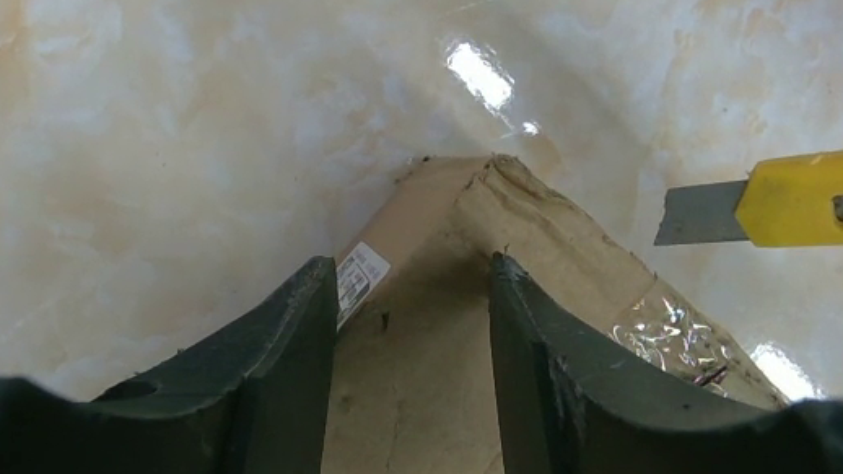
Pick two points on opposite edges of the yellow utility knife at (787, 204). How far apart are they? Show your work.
Actual span ≈ 1.9 cm
Endpoints: (786, 158), (789, 246)
Apparent span = √((789 - 786)² + (246 - 158)²) = 88 px
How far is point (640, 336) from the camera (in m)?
0.15
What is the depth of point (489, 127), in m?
0.25
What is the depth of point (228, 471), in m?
0.07
